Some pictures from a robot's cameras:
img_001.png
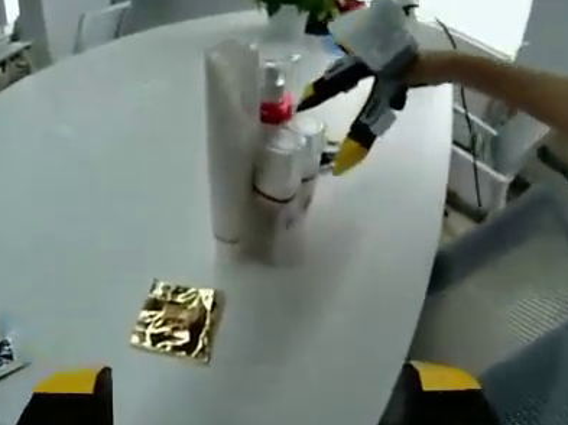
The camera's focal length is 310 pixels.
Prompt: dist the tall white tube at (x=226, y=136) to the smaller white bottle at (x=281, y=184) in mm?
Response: 51

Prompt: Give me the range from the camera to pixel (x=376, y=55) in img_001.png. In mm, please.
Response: 272

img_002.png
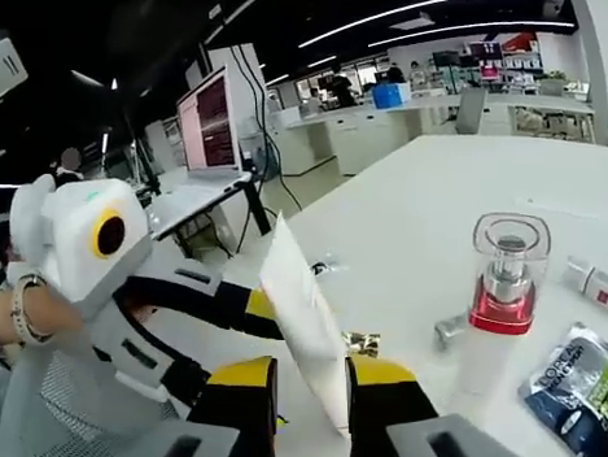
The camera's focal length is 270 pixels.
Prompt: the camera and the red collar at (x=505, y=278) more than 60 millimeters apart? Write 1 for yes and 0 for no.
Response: 1

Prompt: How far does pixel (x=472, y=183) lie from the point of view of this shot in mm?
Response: 508

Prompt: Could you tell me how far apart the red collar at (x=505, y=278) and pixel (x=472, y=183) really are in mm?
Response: 509

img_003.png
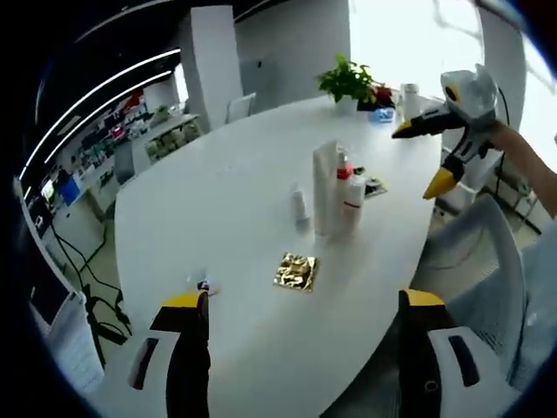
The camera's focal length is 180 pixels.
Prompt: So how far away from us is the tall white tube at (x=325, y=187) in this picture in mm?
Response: 239

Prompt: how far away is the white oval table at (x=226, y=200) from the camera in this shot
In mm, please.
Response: 451

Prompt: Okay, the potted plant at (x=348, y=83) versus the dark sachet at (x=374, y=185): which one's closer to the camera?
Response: dark sachet

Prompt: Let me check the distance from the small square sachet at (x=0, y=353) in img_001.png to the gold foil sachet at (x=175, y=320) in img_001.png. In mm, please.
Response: 174

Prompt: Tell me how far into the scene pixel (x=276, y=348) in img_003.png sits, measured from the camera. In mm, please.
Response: 208

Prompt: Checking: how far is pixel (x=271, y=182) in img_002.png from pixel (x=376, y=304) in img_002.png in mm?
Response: 3720

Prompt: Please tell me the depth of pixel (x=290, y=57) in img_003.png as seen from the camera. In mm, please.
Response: 2001

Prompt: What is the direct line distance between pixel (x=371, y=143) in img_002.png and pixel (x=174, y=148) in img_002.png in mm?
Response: 3984

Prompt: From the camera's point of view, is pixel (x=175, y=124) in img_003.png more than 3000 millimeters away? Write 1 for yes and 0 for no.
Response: 0

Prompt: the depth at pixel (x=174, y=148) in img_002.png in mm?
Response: 4841

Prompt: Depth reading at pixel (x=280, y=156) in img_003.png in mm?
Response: 595

